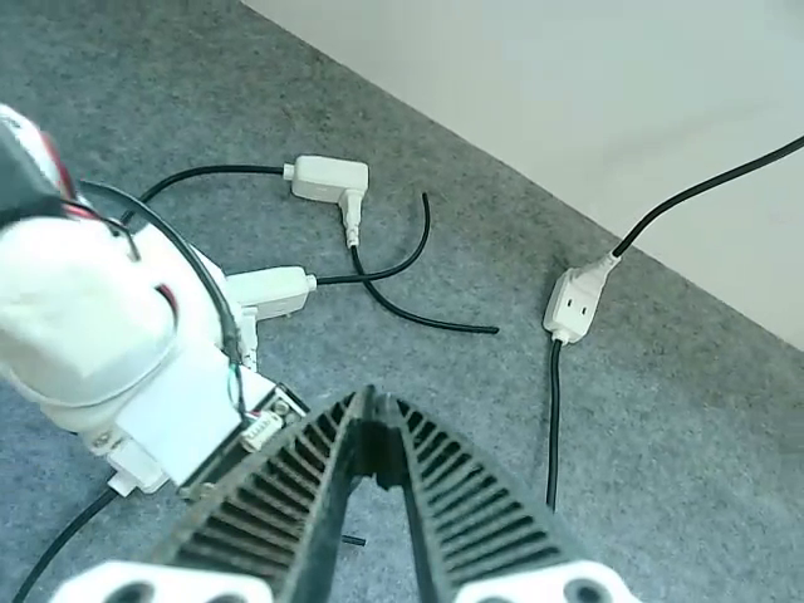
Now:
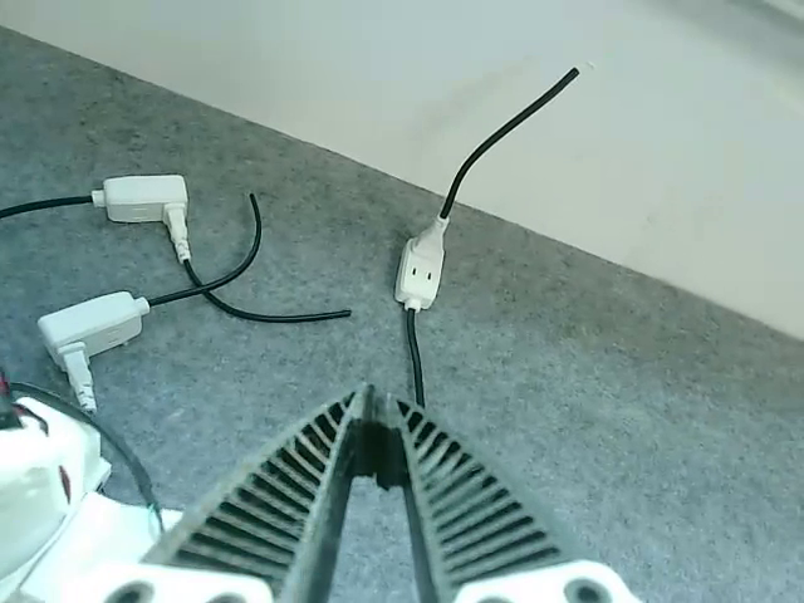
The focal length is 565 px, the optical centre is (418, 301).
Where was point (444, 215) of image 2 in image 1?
[616, 253]
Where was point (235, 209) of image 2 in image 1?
[405, 204]
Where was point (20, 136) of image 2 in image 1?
[227, 99]
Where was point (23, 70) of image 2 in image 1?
[237, 36]
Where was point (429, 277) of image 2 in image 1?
[583, 311]
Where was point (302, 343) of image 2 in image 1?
[446, 351]
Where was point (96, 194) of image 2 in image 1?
[287, 167]
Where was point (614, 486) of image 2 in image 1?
[739, 579]
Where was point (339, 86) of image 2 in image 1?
[532, 101]
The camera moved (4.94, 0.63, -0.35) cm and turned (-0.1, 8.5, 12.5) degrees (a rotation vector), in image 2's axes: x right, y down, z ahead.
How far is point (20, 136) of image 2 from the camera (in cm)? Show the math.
Same point in image 1: (227, 99)
Lens distortion: small
Corrected for the turn = (227, 99) rotated by (0.1, -8.5, -12.5) degrees = (85, 143)
Shift in x = 85 - 20 = 65 px
Pixels from centre = 85 - 418 = -333 px
Depth = (focal length × move right - pixels from centre × move ahead) / shift = (565 × 4.94 - (-333) × (-0.35)) / 65 = (2791.1 - 116.55) / 65 = 2674.55 / 65 = 41.1 cm
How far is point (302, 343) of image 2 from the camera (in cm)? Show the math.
Same point in image 1: (446, 351)
Lens distortion: small
Corrected for the turn = (446, 351) rotated by (0.1, -8.5, -12.5) degrees = (373, 352)
Shift in x = 373 - 302 = 71 px
Pixels from centre = 373 - 418 = -45 px
Depth = (focal length × move right - pixels from centre × move ahead) / shift = (565 × 4.94 - (-45) × (-0.35)) / 71 = (2791.1 - 15.75) / 71 = 2775.35 / 71 = 39.1 cm
